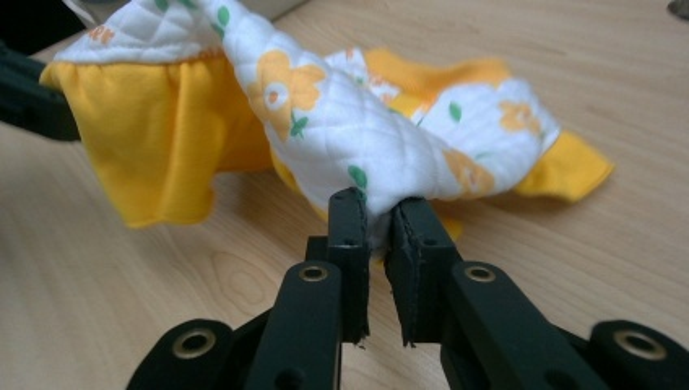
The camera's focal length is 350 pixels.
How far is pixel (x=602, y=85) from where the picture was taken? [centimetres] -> approx. 24.0 centimetres
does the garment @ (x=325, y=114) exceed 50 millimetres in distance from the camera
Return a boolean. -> true
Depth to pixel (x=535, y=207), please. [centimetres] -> approx. 18.9 centimetres
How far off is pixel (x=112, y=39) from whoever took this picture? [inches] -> approx. 4.8 inches
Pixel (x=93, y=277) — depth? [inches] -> approx. 8.0 inches
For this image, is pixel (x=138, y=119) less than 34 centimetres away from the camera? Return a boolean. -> true
